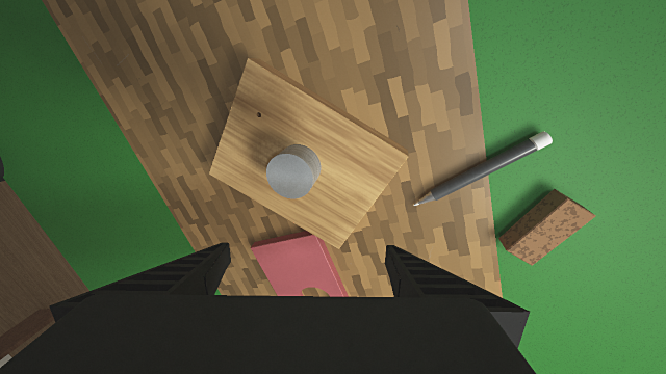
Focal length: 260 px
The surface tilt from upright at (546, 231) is 90°.
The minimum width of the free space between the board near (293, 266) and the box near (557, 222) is 15.8 cm.
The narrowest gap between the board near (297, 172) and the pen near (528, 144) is 3.2 cm.
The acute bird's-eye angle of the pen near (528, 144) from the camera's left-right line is 37°.
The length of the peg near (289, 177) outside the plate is 2.5 cm.
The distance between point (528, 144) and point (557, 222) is 6.6 cm.
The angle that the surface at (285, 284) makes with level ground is 0°.
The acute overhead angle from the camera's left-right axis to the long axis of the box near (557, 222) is 62°.
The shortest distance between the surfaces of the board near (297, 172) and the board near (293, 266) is 0.4 cm.
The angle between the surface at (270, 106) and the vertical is 90°.
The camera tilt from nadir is 27°.
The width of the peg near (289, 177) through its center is 3.7 cm.
